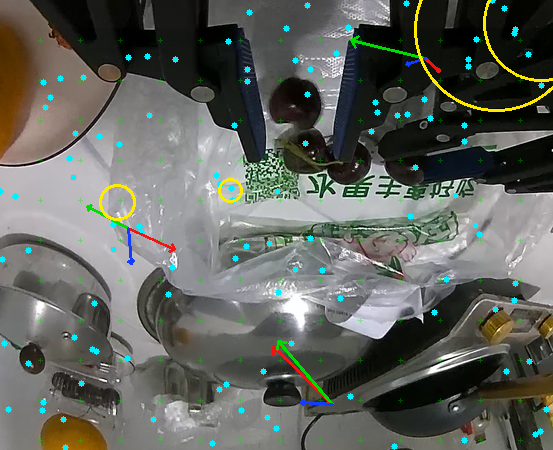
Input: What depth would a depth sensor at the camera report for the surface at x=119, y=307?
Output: about 32.6 centimetres
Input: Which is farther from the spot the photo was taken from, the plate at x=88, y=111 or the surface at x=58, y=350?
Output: the surface at x=58, y=350
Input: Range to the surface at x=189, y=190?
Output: about 15.3 centimetres
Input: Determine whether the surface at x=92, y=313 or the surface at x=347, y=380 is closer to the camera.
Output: the surface at x=92, y=313
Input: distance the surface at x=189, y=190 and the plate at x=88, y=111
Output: about 7.2 centimetres
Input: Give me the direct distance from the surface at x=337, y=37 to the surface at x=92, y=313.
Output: about 28.4 centimetres
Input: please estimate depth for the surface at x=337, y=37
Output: about 14.4 centimetres
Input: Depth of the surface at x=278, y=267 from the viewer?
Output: about 20.7 centimetres
